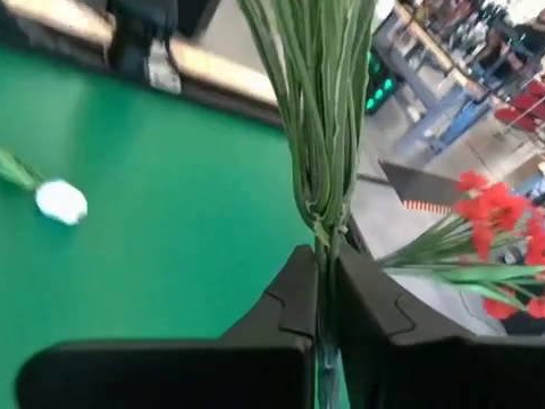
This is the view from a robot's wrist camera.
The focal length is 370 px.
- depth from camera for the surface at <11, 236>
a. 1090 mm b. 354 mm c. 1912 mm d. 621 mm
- b
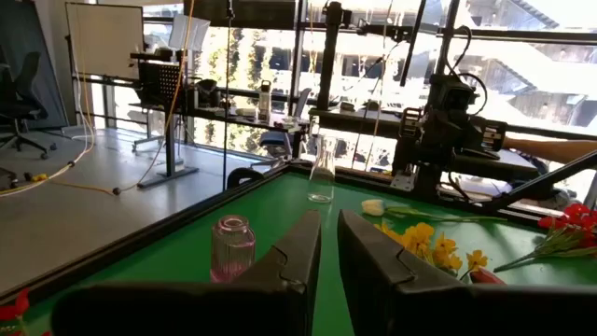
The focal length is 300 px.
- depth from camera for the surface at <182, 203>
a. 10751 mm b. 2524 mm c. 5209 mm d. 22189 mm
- b
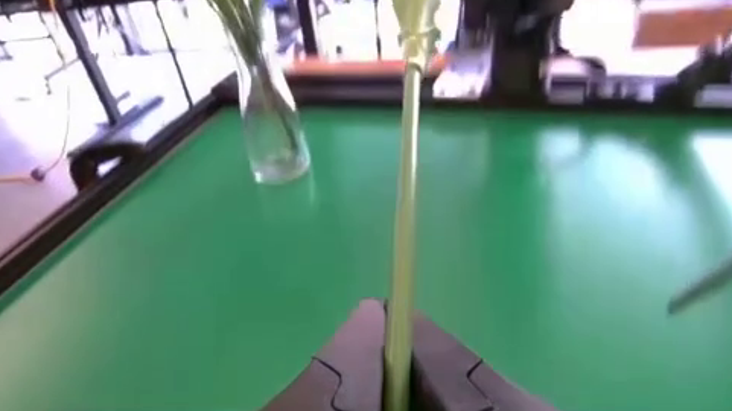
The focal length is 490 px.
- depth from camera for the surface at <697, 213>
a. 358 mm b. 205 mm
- a
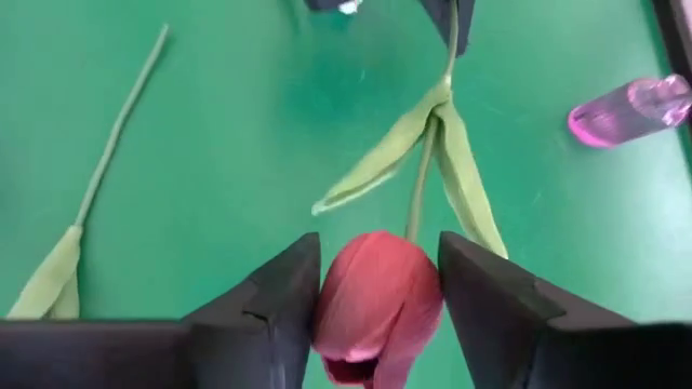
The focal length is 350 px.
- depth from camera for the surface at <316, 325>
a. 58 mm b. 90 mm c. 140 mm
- b
